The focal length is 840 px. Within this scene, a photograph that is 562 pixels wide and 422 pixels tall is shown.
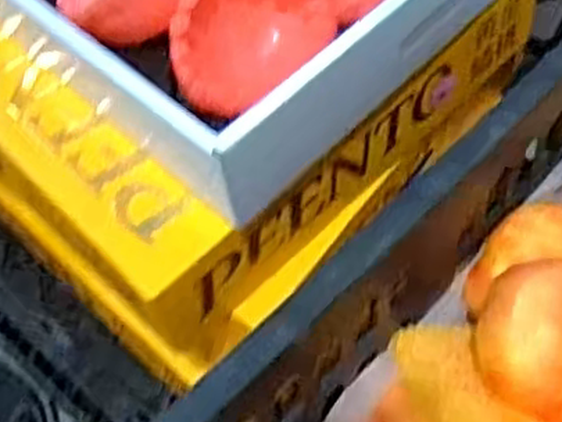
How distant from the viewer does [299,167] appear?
44.4 cm

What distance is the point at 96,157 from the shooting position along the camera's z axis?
48.4 centimetres

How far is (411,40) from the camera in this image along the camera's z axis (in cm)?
45.0

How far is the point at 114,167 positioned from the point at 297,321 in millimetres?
185

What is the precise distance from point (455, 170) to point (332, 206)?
0.447 feet

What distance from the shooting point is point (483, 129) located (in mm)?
383

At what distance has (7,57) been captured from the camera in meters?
0.534

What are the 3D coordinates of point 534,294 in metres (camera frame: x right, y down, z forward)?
(0.116, 0.038, 0.382)

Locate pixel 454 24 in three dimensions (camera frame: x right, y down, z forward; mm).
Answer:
(102, -110, 479)

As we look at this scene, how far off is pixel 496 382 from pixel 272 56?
208 mm

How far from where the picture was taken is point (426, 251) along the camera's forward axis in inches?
17.29

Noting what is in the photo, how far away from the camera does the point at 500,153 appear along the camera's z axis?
39.9cm

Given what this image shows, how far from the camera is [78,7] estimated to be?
43.8 centimetres

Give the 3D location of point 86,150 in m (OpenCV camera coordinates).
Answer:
(-0.112, -0.036, 0.487)

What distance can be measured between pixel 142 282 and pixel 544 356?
19.9 cm

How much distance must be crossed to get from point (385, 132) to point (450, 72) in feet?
0.199

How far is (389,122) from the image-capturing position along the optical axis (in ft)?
1.641

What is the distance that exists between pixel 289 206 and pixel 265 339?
0.150 metres
